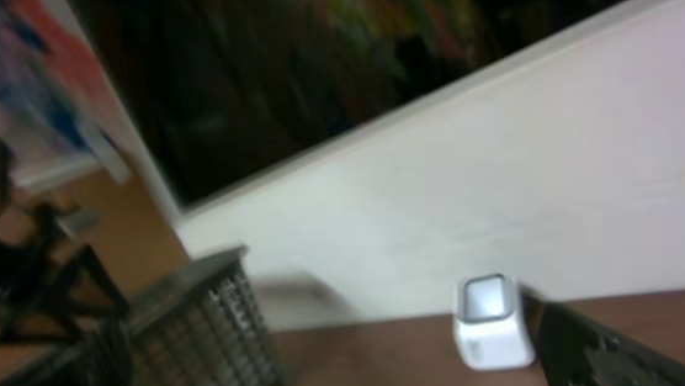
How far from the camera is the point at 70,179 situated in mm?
943

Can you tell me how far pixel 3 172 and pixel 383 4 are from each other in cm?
69.5

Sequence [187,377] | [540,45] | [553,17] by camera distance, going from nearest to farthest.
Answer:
[540,45] → [187,377] → [553,17]

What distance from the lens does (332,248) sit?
820mm

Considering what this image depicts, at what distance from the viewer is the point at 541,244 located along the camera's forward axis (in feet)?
1.999

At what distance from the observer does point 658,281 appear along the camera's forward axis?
55.2 cm

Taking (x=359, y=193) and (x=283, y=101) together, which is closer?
(x=359, y=193)

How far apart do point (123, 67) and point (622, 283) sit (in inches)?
49.72

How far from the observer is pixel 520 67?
0.536 metres

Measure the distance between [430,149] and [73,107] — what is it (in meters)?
0.892

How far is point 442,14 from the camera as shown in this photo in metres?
0.752

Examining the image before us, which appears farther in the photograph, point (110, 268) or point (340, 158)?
point (110, 268)

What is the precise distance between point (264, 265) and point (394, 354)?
1.268ft

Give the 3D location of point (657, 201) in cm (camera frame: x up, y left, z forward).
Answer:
(-1.1, -39.4, 51.7)

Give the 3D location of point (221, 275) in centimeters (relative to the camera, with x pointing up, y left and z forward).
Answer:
(-14.0, 20.7, 66.8)

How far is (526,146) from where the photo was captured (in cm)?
56.6

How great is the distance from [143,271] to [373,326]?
2.037ft

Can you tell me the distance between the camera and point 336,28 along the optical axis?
0.855m

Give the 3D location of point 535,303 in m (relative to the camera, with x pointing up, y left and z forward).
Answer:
(-0.176, -0.304, 0.642)

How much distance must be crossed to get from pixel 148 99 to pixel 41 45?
0.942 feet

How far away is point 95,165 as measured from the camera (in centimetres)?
98.9

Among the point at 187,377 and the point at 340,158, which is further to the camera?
the point at 340,158

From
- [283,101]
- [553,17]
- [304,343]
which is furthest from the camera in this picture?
[283,101]
